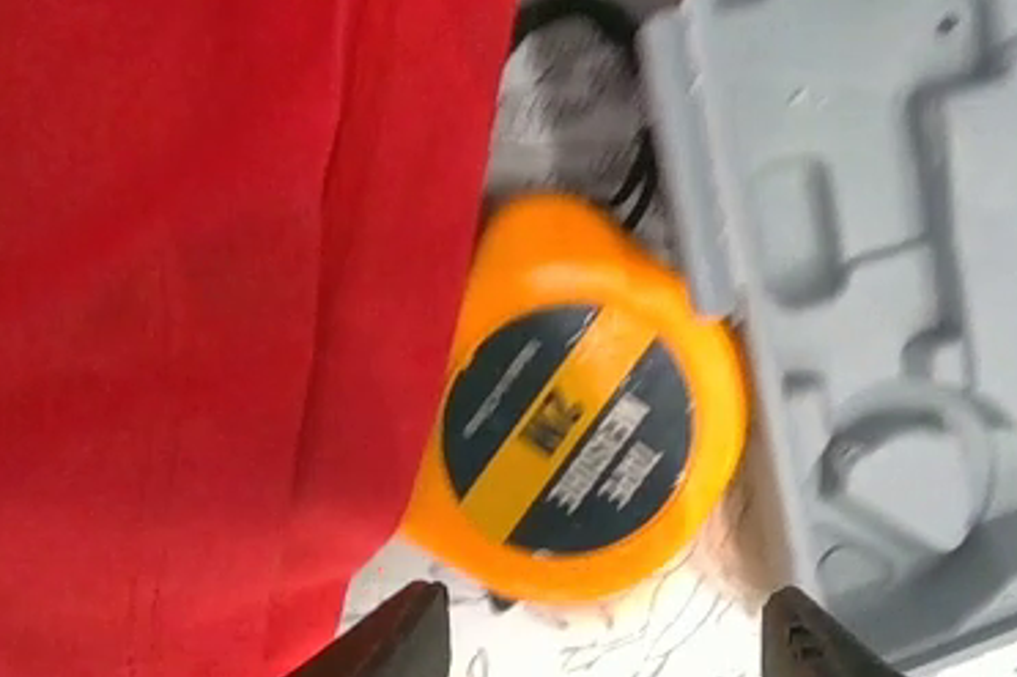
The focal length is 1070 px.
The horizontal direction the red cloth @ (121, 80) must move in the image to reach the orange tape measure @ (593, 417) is right.
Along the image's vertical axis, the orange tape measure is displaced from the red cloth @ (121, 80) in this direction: down.
